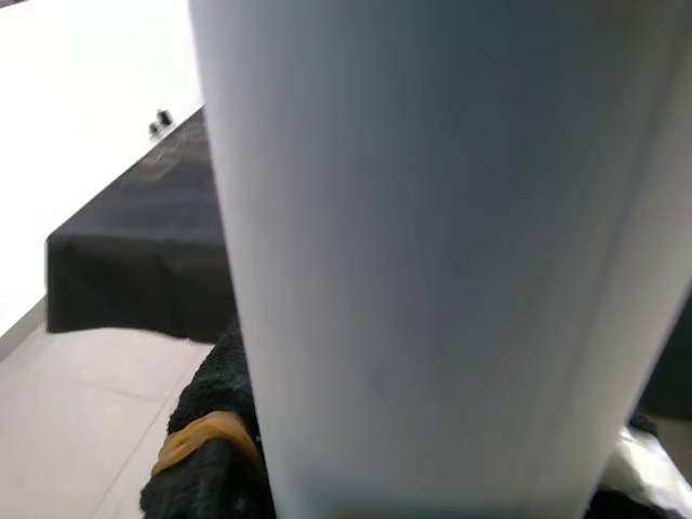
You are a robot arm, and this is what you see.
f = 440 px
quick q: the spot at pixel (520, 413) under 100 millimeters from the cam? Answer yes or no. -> yes
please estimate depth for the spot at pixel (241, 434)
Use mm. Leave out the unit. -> 63
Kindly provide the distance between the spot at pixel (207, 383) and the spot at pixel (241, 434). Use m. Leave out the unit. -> 0.009
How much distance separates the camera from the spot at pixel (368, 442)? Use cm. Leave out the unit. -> 5.6
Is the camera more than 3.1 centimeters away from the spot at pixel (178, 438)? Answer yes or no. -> yes
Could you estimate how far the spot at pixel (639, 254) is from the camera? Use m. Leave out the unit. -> 0.046
